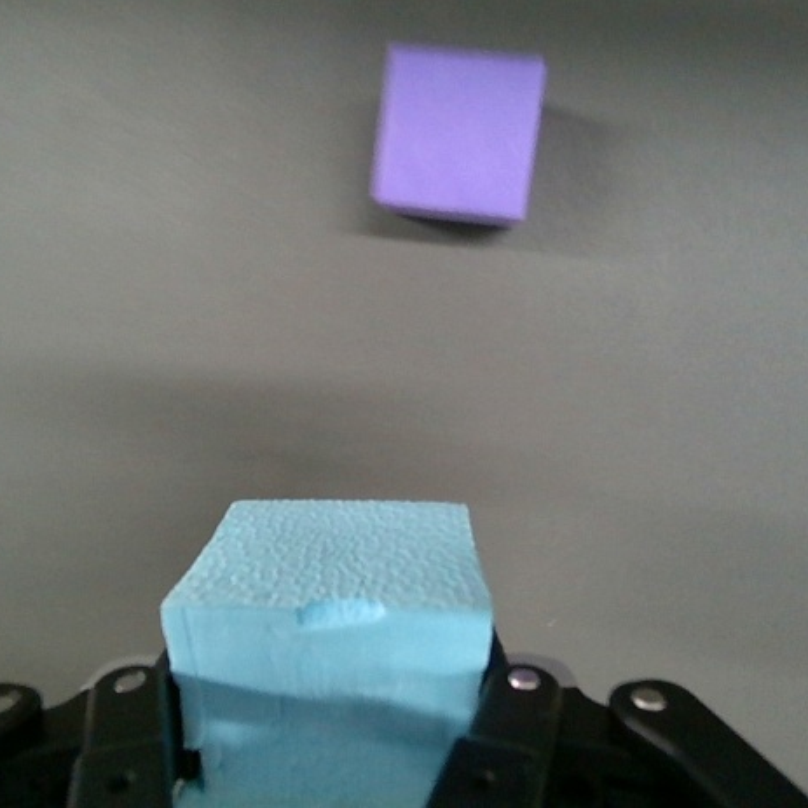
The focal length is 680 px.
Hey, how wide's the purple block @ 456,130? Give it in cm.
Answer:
6.4 cm
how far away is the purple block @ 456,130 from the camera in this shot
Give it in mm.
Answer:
269 mm
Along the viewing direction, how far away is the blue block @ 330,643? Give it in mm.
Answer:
116 mm
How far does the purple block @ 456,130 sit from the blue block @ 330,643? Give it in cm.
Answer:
21.7 cm
